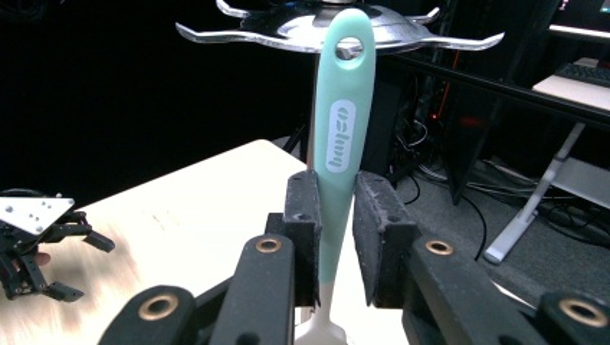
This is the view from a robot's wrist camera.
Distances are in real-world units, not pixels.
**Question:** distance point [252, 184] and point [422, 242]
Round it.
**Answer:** Approx. 23 in.

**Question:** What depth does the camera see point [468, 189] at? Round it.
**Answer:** Approx. 62 in.

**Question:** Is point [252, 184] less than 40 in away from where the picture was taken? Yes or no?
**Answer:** Yes.

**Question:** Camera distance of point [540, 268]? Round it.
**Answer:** Approx. 47 in.

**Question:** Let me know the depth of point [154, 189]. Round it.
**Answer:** Approx. 25 in.

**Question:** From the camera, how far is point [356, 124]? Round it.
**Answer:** Approx. 4 in.

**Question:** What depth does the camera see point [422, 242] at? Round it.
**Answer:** Approx. 3 in.

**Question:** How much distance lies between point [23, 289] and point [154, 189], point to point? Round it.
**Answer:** Approx. 11 in.

